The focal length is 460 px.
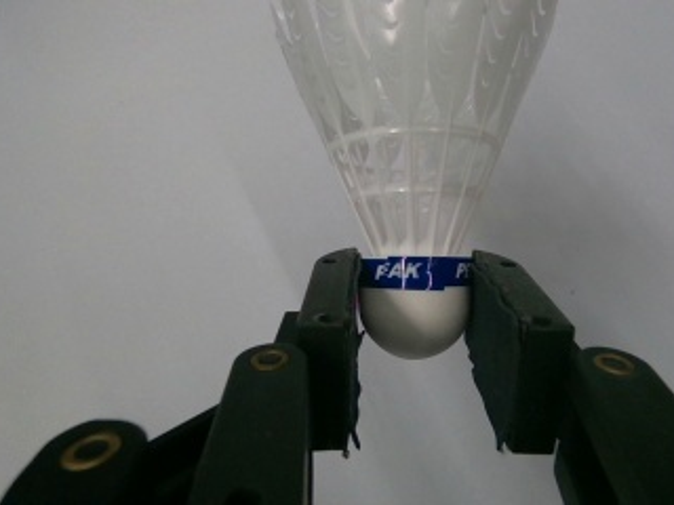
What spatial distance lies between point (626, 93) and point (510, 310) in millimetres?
161

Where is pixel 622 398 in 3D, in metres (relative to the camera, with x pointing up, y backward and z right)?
(-0.019, -0.057, 0.037)

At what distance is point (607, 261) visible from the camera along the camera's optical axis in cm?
16.4

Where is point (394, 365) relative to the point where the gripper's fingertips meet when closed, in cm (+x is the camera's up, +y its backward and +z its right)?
(-3.6, -6.0, 0.5)

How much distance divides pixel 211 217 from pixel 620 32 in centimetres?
19.7

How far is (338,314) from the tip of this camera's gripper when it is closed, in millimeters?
41

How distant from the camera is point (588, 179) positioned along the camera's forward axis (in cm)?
17.4

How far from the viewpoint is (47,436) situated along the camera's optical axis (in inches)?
7.61

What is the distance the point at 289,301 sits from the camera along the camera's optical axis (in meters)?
0.187

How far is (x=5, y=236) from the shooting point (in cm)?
22.6

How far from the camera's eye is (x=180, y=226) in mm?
207

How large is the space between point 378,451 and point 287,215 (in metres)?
0.100

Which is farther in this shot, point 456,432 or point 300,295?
point 300,295

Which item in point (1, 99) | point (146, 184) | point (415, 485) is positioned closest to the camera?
point (415, 485)

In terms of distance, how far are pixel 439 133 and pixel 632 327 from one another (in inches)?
5.23

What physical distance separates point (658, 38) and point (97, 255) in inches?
10.37

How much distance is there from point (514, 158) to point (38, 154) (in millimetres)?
226

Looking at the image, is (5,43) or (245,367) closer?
(245,367)

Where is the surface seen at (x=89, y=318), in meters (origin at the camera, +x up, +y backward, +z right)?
(-0.029, -0.204, -0.106)

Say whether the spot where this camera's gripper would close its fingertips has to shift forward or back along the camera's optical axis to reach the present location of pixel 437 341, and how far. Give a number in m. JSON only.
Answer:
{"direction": "back", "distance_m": 0.026}

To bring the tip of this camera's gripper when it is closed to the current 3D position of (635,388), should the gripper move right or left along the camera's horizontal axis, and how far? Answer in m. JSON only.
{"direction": "right", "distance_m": 0.024}

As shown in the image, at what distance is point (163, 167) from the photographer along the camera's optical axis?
21.8 cm

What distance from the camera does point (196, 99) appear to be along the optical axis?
22.5cm

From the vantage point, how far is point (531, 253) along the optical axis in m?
0.172

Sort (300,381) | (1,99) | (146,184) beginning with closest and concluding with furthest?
(300,381) → (146,184) → (1,99)

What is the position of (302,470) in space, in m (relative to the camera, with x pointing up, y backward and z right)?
(-0.023, -0.049, -0.004)
